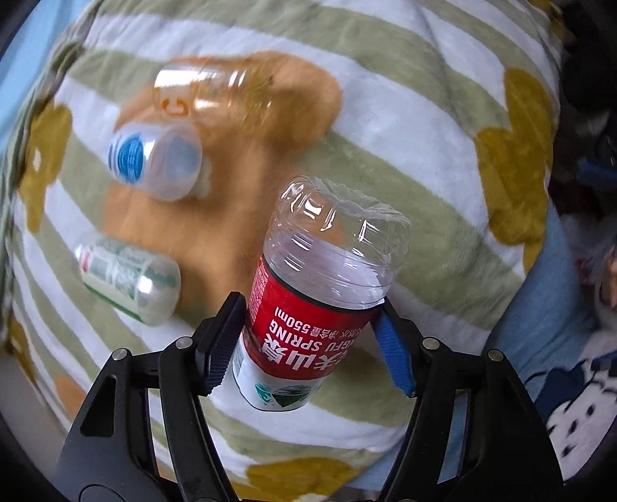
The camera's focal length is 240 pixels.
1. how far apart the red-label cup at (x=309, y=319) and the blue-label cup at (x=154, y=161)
about 14.5 cm
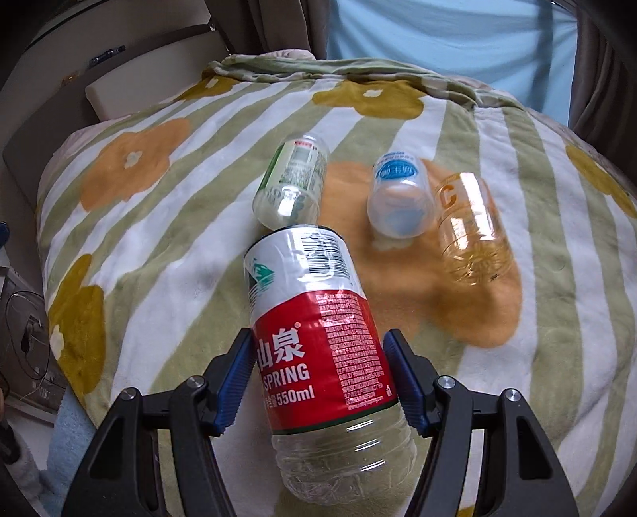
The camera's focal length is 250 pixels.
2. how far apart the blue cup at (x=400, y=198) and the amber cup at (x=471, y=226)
about 6.4 cm
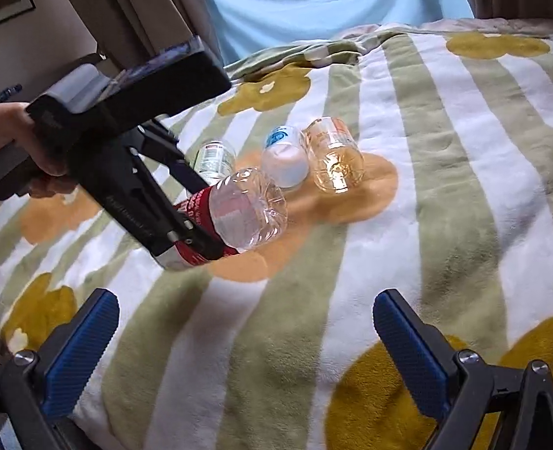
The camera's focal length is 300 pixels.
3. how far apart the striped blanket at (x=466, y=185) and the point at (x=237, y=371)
about 27.7 cm
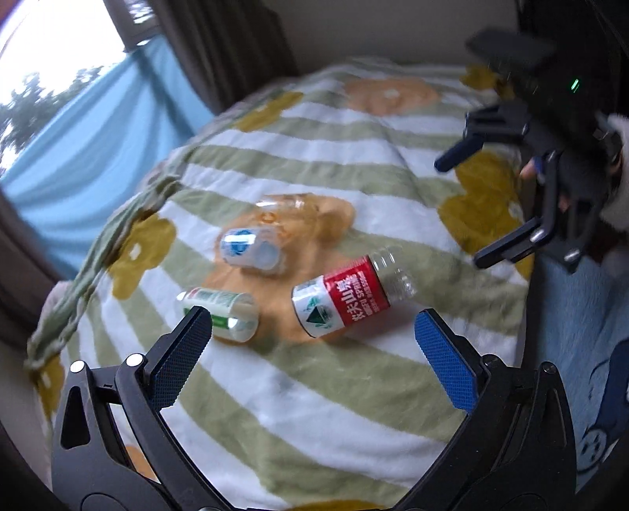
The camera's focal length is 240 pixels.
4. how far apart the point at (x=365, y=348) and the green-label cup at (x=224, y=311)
about 16.4 cm
